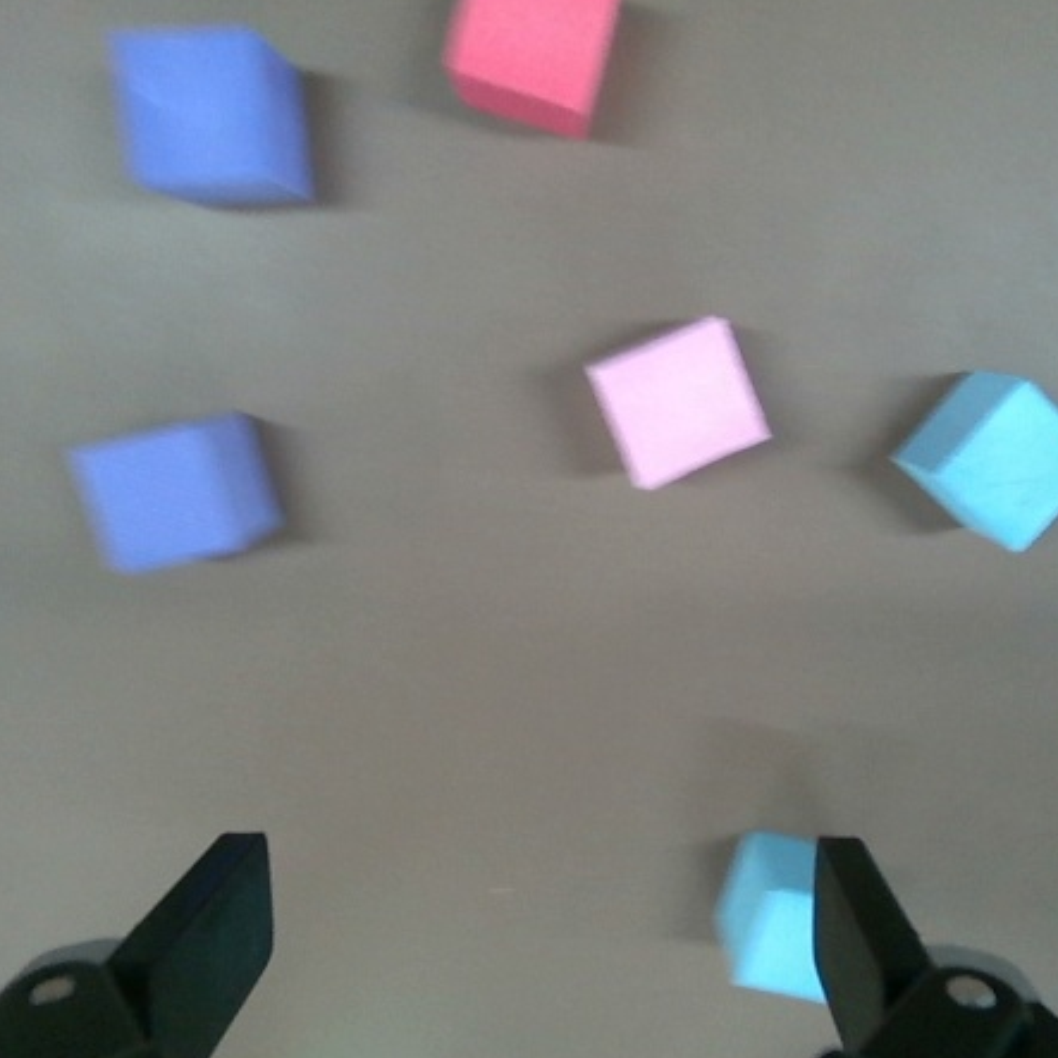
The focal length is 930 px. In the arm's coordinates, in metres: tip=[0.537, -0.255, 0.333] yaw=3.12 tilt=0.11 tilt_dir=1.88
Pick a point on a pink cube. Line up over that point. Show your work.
Pink cube: at (531, 37)
Going straight down, the gripper lands at: (557, 533)
Offset right in the picture ≈ -0.004 m
Offset up in the picture ≈ 0.226 m
Picture right, in the arm's axes = (cos(yaw), sin(yaw)) = (cos(3.12), sin(3.12)) = (-1.000, 0.022)
Picture up, in the arm's axes = (-sin(yaw), cos(yaw)) = (-0.022, -1.000)
Move = offset right * picture right + offset up * picture up = -0.004 * (-1.000, 0.022) + 0.226 * (-0.022, -1.000) = (-0.001, -0.226) m
Target = tip + move = (0.537, -0.255) + (-0.001, -0.226) = (0.536, -0.481) m
Length of the move = sqrt((-0.001)^2 + (-0.226)^2) = 0.226 m
Lined up to begin with (within 0.02 m)? 0.226 >= 0.02, so no
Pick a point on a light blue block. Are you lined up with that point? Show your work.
Light blue block: at (999, 454)
Going straight down, the gripper lands at: (557, 533)
Offset right in the picture ≈ 0.207 m
Offset up in the picture ≈ 0.044 m
Picture right, in the arm's axes = (cos(yaw), sin(yaw)) = (cos(3.12), sin(3.12)) = (-1.000, 0.022)
Picture up, in the arm's axes = (-sin(yaw), cos(yaw)) = (-0.022, -1.000)
Move = offset right * picture right + offset up * picture up = 0.207 * (-1.000, 0.022) + 0.044 * (-0.022, -1.000) = (-0.208, -0.039) m
Target = tip + move = (0.537, -0.255) + (-0.208, -0.039) = (0.329, -0.294) m
Length of the move = sqrt((-0.208)^2 + (-0.039)^2) = 0.212 m
Lined up (within 0.02 m)? 0.212 >= 0.02, so no
